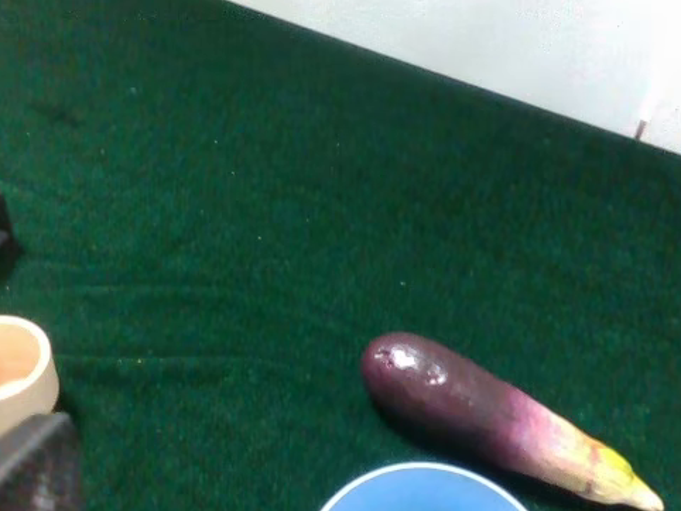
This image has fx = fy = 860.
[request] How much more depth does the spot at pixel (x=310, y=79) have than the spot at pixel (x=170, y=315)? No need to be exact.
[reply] Around 19 cm
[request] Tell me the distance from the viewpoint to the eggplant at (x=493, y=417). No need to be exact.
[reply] Around 44 cm
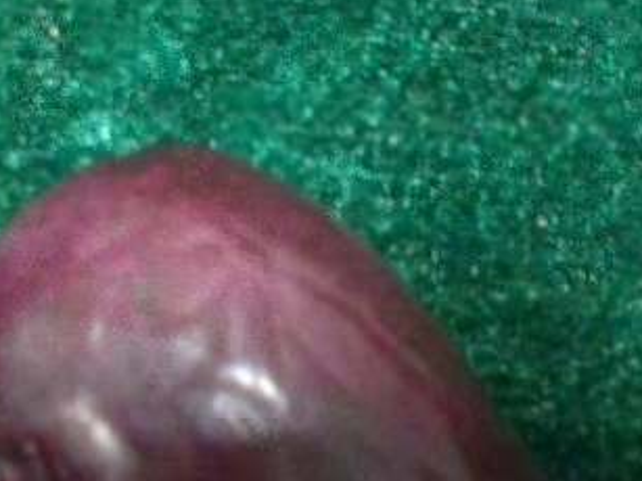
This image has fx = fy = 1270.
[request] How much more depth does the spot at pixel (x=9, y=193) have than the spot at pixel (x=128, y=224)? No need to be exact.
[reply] Around 3 cm
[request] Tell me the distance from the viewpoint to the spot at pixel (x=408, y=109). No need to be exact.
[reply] Around 13 cm
